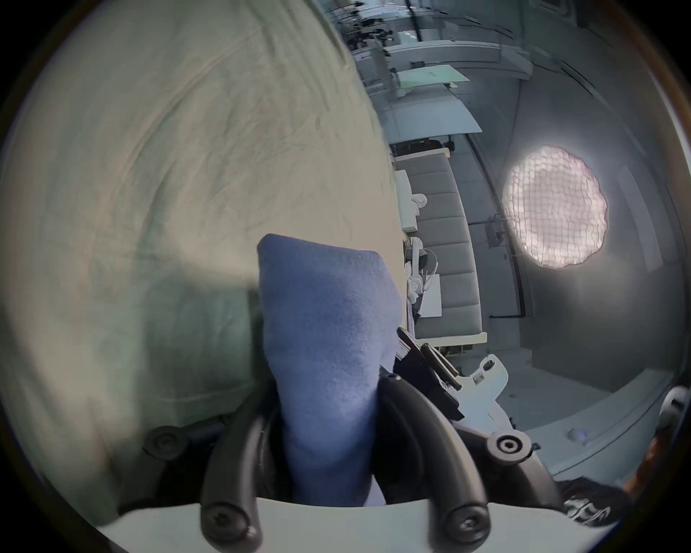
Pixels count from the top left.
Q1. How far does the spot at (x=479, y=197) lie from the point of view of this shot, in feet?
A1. Approx. 15.7 feet.

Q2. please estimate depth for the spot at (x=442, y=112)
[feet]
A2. Approx. 7.5 feet.

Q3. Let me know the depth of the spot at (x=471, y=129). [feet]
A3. Approx. 6.6 feet.

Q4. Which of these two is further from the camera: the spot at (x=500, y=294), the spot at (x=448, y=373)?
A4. The spot at (x=500, y=294).

